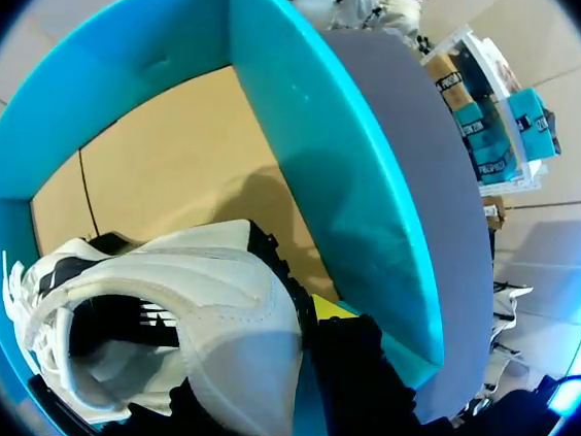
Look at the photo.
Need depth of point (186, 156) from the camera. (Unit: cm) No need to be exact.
19 cm

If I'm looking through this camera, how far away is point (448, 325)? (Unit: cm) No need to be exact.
25 cm

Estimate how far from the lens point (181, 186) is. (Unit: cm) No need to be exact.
19 cm

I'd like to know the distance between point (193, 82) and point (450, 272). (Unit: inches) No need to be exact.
16 in

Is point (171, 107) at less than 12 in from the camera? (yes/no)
Yes

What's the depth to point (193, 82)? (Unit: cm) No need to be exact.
19 cm

